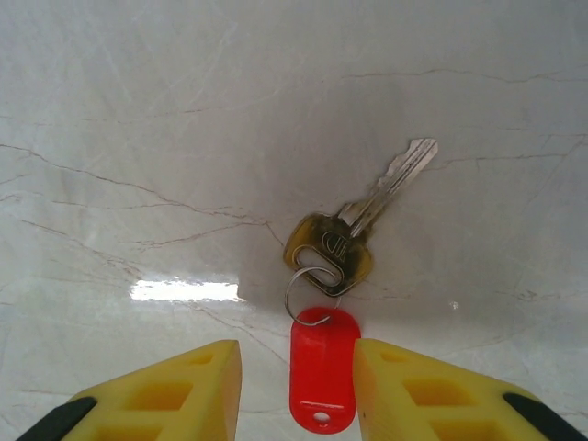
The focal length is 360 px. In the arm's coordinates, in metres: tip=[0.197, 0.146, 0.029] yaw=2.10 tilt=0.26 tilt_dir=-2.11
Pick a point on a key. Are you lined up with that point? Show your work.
Key: at (337, 238)
Where the gripper would land: (303, 319)
Error right in the image ≈ 0.011 m
Error up in the image ≈ 0.026 m
Image right, in the arm's axes = (cos(yaw), sin(yaw)) = (cos(2.10), sin(2.10)) = (-0.505, 0.863)
Image up, in the arm's axes = (-sin(yaw), cos(yaw)) = (-0.863, -0.505)
Move = error right · image right + error up · image up = 0.011 · (-0.505, 0.863) + 0.026 · (-0.863, -0.505) = (-0.028, -0.004) m
Target = tip + move = (0.197, 0.146) + (-0.028, -0.004) = (0.169, 0.142) m
Distance to move = √((-0.028)² + (-0.004)²) = 0.028 m
Lined up (within 0.02 m)? 0.028 ≥ 0.02, so no
